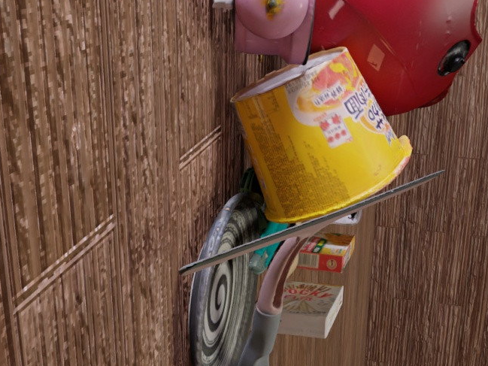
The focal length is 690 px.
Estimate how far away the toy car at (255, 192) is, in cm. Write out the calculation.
Edges: (245, 170), (268, 234)
Actual size ~ 6.5 cm
Apparent size = sqrt((268 - 245)**2 + (234 - 170)**2) = 68 px
Distance from the camera = focal length * actual size / apparent size = 690 * 6.5 / 68 = 66.0 cm
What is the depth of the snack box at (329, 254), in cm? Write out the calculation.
Edges: (301, 248), (351, 254)
Actual size ~ 7.3 cm
Apparent size = sqrt((351 - 301)**2 + (254 - 248)**2) = 50 px
Distance from the camera = focal length * actual size / apparent size = 690 * 7.3 / 50 = 100.7 cm
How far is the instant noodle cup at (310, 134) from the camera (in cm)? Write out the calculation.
Edges: (264, 213), (411, 147)
Actual size ~ 13.9 cm
Apparent size = sqrt((411 - 264)**2 + (213 - 147)**2) = 161 px
Distance from the camera = focal length * actual size / apparent size = 690 * 13.9 / 161 = 59.6 cm
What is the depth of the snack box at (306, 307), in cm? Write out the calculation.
Edges: (282, 300), (341, 306)
Actual size ~ 6.9 cm
Apparent size = sqrt((341 - 282)**2 + (306 - 300)**2) = 59 px
Distance from the camera = focal length * actual size / apparent size = 690 * 6.9 / 59 = 80.7 cm
